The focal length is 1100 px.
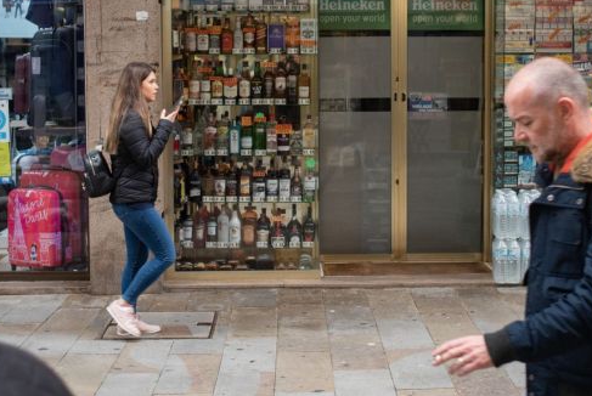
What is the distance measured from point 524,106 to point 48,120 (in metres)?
6.38

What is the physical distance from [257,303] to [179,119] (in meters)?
1.71

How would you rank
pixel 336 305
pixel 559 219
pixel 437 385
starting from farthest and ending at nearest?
pixel 336 305
pixel 437 385
pixel 559 219

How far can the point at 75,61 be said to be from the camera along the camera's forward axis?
9.16m

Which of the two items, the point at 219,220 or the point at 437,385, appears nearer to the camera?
the point at 437,385

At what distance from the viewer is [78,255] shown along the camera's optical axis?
933cm

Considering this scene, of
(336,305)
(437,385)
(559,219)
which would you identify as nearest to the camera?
(559,219)

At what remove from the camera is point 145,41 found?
8.71 metres

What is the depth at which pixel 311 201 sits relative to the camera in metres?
9.56

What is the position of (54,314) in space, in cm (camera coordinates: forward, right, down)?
(842, -186, 89)

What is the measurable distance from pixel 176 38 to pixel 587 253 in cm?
627

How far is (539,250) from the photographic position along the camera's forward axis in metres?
3.52

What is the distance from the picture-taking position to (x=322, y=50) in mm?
9833

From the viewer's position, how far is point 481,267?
994cm

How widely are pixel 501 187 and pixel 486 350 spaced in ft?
21.7

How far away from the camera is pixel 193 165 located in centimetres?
943

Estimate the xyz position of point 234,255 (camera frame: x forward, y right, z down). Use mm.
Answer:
(9493, -534, 494)

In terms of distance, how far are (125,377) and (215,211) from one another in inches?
114

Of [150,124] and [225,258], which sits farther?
[225,258]

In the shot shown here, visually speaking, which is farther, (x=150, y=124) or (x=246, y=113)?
(x=246, y=113)

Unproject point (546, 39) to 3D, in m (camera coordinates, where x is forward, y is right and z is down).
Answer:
(9.54, 2.14, -1.36)

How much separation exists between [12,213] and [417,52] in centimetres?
383

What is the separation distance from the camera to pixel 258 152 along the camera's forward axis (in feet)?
31.2
